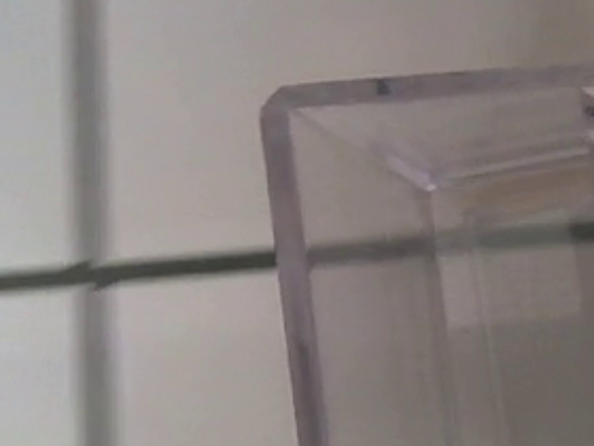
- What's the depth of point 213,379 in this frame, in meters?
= 0.145
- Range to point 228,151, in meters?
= 0.154
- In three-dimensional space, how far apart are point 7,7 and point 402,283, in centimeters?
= 9.3
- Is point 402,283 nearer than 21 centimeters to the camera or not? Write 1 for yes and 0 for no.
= 1
